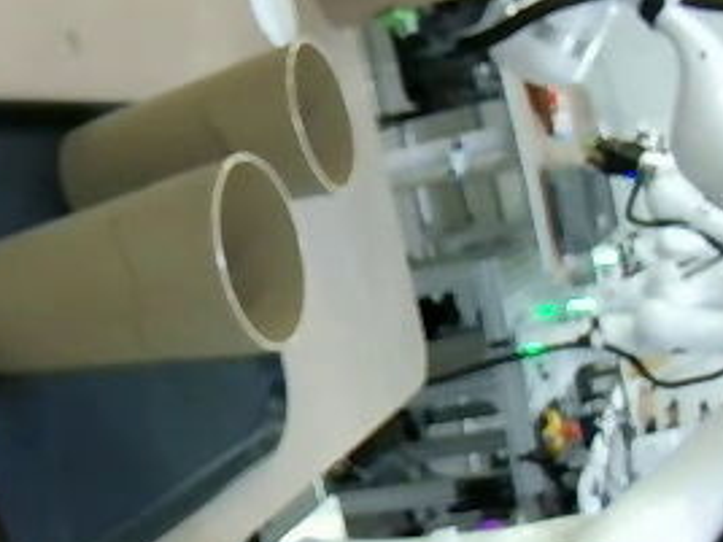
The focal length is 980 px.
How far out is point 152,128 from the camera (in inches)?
20.60

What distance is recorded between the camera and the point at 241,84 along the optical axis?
0.507 m

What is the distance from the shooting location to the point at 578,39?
1.068m

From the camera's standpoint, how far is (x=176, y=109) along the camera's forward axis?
51.9cm

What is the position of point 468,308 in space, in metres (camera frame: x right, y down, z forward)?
(0.287, 0.101, 2.620)

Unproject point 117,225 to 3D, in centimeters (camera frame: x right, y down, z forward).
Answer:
(-10.2, -1.9, 40.4)

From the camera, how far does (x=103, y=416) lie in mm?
546

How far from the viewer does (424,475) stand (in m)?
2.741

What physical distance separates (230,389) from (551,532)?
424 millimetres

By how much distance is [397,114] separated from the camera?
3502 mm

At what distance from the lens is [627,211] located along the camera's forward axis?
7.959 ft

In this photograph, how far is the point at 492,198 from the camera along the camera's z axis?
323.1 cm

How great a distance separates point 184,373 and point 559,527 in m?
0.487

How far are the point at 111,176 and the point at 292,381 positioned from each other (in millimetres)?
305

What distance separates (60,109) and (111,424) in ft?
0.614

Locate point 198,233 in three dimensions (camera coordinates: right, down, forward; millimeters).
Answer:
(-64, -15, 382)

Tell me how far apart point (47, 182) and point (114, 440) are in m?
0.156
